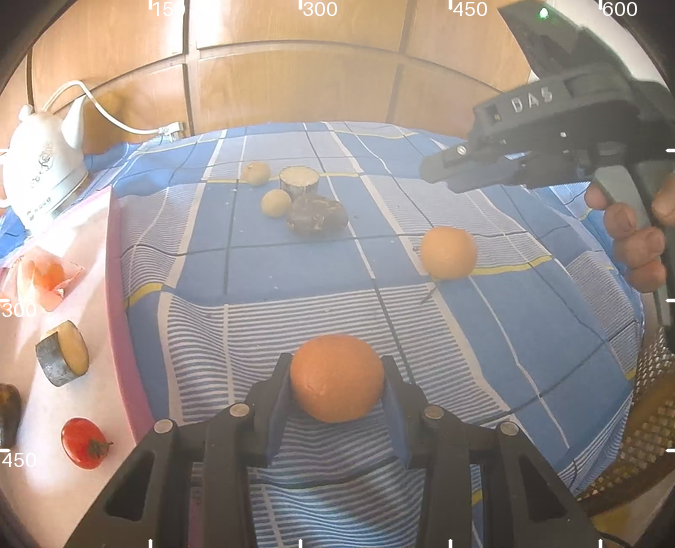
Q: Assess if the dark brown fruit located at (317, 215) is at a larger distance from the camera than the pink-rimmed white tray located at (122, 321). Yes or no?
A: Yes.
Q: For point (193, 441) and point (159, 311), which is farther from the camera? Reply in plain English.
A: Between point (159, 311) and point (193, 441), the one that lies farther from the camera is point (159, 311).
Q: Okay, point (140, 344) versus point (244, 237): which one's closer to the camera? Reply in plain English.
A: In the depth comparison of point (140, 344) and point (244, 237), the closer one is point (140, 344).
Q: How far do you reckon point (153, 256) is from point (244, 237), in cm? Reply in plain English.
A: distance from point (153, 256) to point (244, 237) is roughly 7.1 centimetres
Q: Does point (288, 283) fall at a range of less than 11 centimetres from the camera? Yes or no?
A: No.
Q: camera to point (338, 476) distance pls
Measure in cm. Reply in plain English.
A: The distance between the camera and point (338, 476) comes out to 8.7 centimetres.
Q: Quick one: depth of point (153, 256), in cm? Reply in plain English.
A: As far as I can tell, point (153, 256) is 14.7 centimetres from the camera.
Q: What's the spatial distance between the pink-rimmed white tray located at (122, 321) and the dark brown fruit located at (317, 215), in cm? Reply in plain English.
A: The segment joining the pink-rimmed white tray located at (122, 321) and the dark brown fruit located at (317, 215) has a length of 14.2 centimetres.
